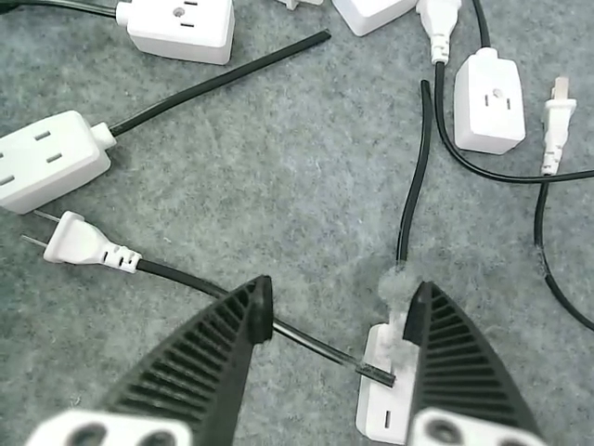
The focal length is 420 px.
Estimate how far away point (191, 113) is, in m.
0.218
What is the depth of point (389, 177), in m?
0.222
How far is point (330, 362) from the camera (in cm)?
20.1
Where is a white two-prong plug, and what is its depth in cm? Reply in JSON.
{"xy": [77, 243], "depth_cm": 18.9}
